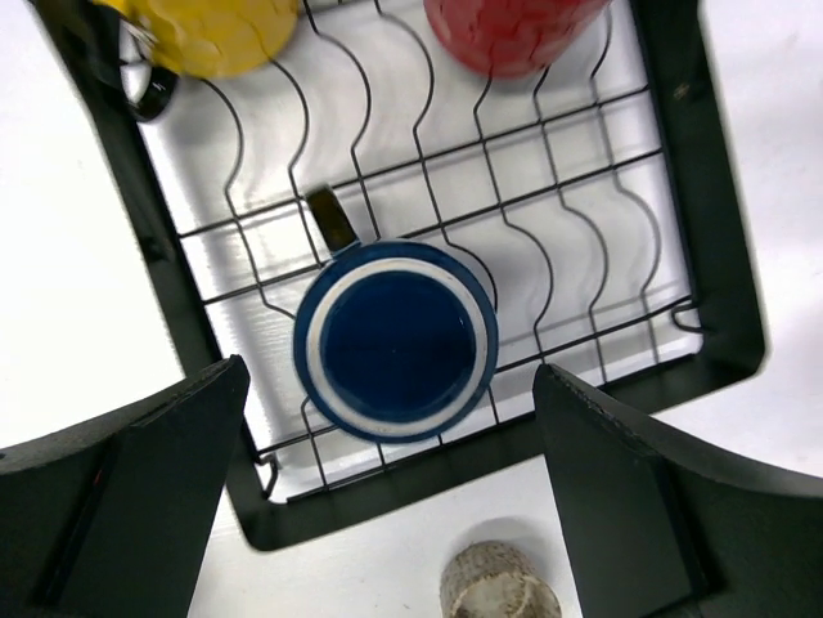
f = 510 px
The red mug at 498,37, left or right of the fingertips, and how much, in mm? right: 46 mm
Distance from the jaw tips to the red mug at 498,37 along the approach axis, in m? 0.171 m
